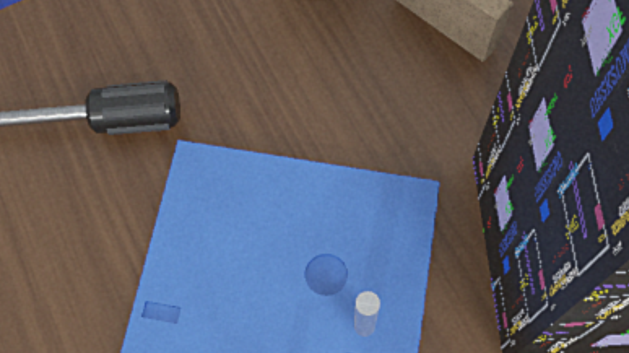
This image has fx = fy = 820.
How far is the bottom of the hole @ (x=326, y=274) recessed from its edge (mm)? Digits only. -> 5
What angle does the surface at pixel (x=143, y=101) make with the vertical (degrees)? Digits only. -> 82
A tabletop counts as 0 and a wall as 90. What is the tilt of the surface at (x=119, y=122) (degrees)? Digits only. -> 67
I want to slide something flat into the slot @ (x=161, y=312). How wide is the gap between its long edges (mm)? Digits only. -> 8
